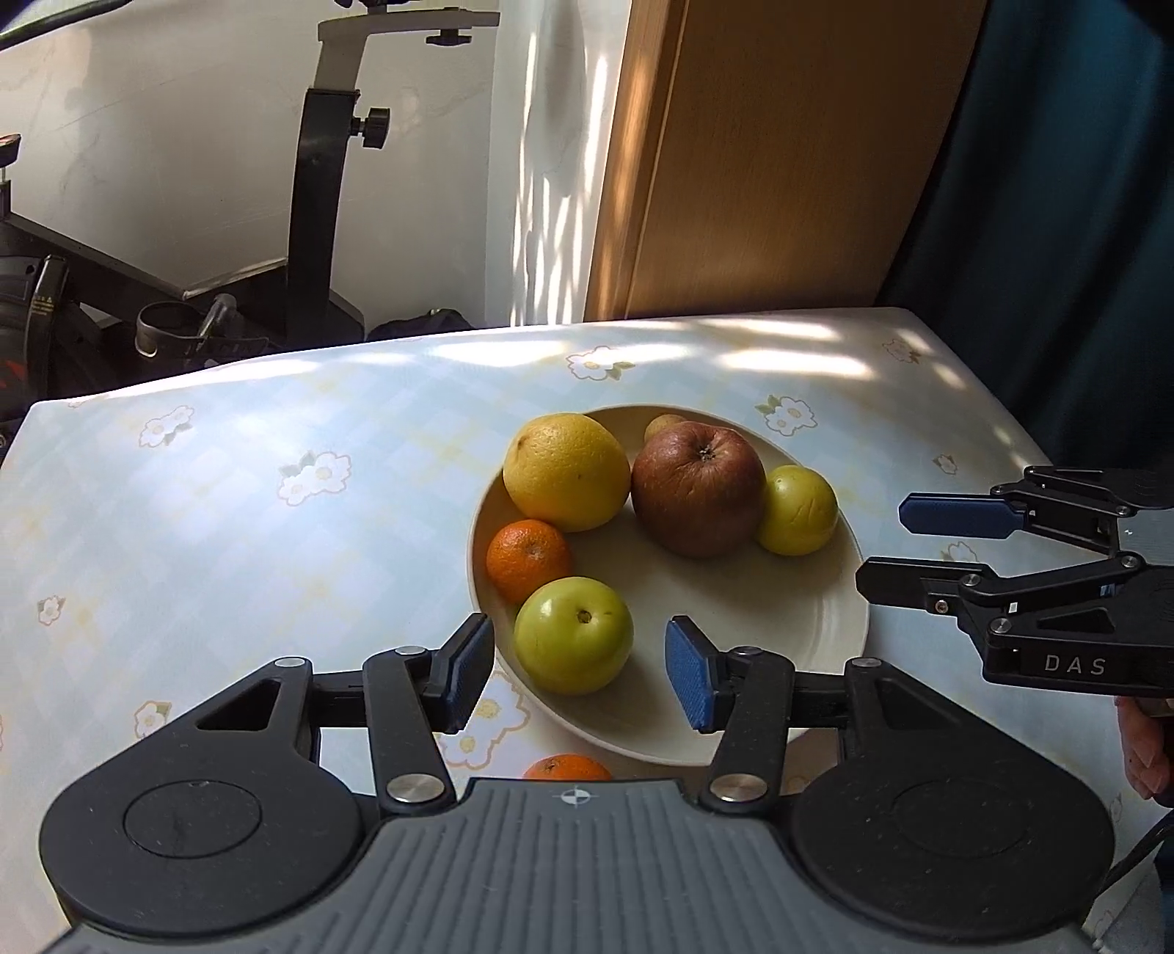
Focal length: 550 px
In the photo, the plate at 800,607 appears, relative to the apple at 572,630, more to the right.
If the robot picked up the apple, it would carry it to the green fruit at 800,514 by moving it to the right in the frame.
